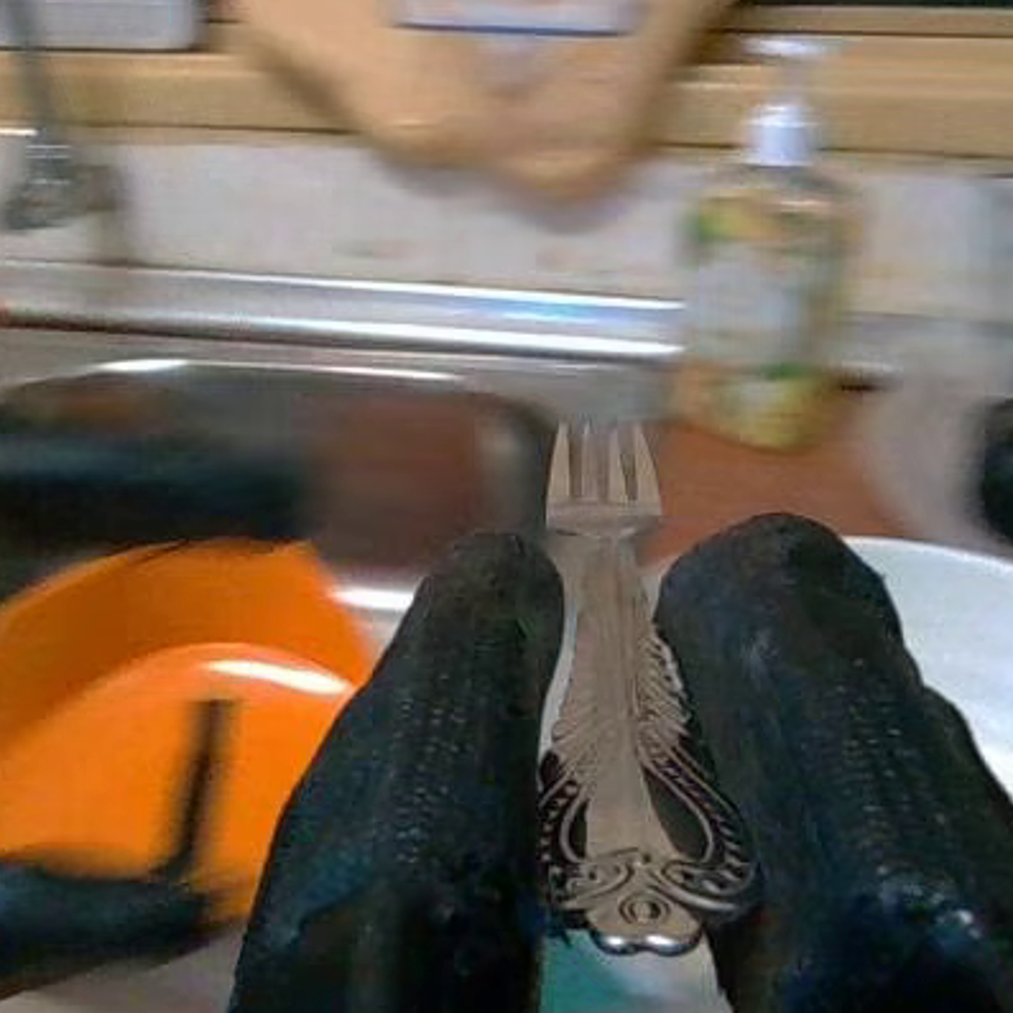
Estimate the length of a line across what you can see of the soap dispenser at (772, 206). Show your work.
Real size ≈ 18.4 cm
Edges: (739, 441), (797, 39)
Size in pixels = √((797 − 739)² + (441 − 39)²) = 406 px
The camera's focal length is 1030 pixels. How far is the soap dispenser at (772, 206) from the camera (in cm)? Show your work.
Distance = focal length × real size ÷ size in pixels = 1030 × 18.4 ÷ 406 = 46.7 cm
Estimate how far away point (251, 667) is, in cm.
52.6
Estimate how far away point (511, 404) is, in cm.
54.6
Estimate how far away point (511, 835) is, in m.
0.063
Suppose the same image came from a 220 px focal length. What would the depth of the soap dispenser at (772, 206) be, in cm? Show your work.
Distance = focal length × real size ÷ size in pixels = 220 × 18.4 ÷ 406 = 10.0 cm
